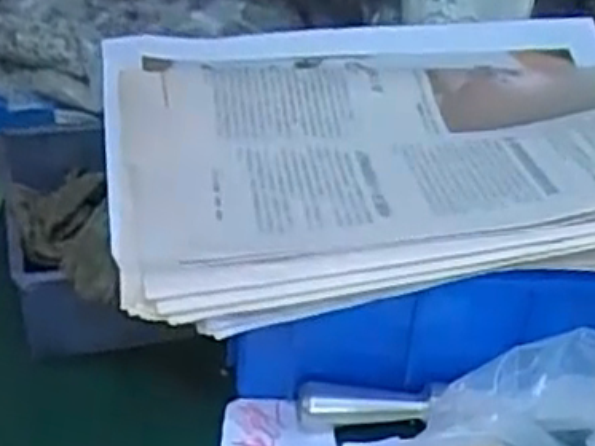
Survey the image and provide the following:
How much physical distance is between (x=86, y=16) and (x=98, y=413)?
2.015 metres

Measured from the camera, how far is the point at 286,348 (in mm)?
499

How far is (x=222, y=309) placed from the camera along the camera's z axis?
40.2 cm

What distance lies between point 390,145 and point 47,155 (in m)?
0.209

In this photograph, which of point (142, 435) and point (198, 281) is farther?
point (142, 435)

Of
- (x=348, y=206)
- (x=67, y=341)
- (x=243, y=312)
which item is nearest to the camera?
(x=243, y=312)

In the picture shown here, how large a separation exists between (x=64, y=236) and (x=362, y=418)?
0.167m

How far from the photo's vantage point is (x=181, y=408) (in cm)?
49.2

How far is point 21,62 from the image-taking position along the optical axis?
2.364 meters

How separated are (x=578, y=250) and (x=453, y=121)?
0.427 ft

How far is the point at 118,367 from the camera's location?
20.75 inches

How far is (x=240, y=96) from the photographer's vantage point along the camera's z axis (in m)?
0.559

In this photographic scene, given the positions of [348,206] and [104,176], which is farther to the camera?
[104,176]

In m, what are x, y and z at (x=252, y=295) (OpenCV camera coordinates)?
(-0.017, 0.028, 0.401)

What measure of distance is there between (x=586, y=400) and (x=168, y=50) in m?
0.324

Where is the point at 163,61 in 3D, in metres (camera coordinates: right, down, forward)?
(-0.074, -0.090, 0.597)

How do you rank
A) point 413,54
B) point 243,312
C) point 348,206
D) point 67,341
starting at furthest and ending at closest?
1. point 413,54
2. point 67,341
3. point 348,206
4. point 243,312

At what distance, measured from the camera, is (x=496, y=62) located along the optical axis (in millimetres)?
591

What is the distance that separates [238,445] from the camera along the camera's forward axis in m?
0.457

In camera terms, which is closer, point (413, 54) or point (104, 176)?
point (104, 176)

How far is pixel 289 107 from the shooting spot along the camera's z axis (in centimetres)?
55.8

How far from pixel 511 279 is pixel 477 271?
0.027 meters

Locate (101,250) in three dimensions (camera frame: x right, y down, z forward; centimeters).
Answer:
(-8.9, 1.3, 48.4)
